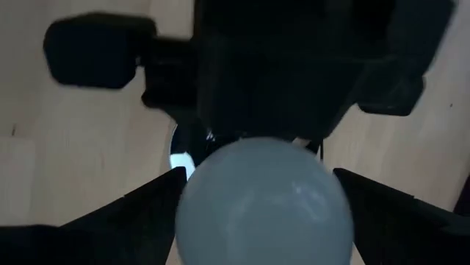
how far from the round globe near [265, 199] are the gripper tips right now 3.4 cm
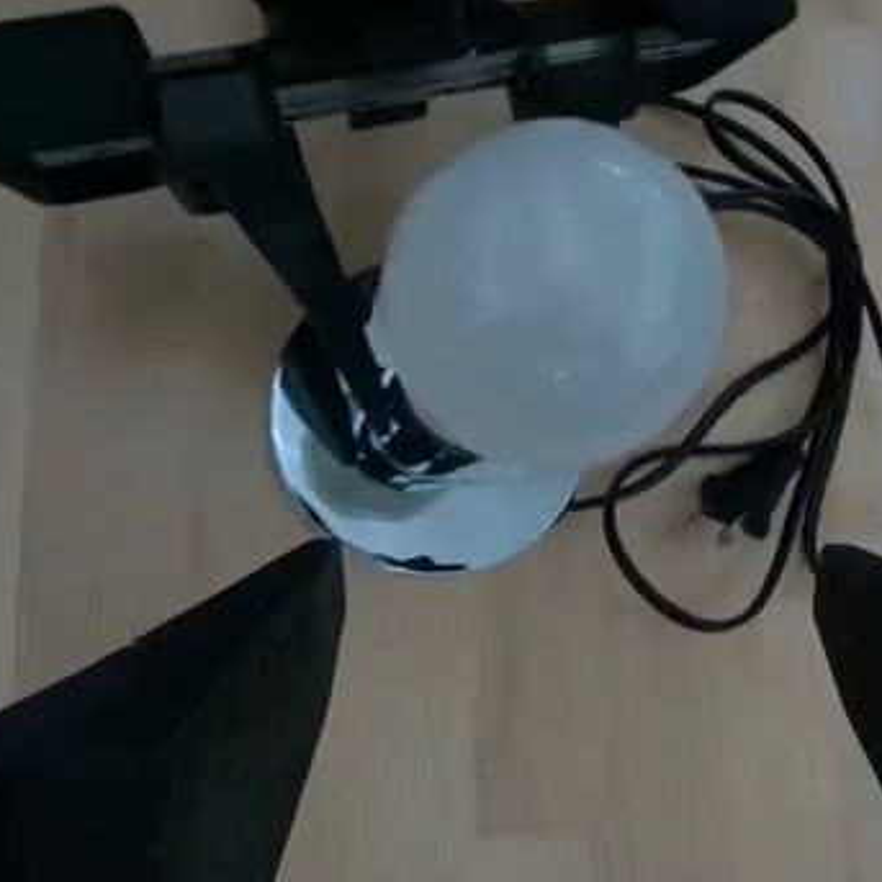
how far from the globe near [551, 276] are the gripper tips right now 4.6 cm
